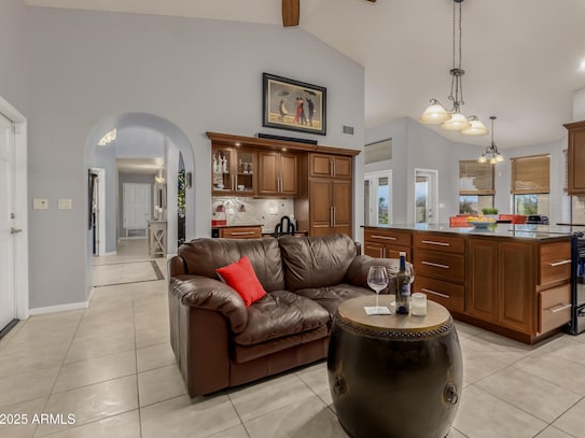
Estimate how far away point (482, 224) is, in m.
3.626
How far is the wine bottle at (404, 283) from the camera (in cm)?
177.2
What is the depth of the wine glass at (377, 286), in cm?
183.9
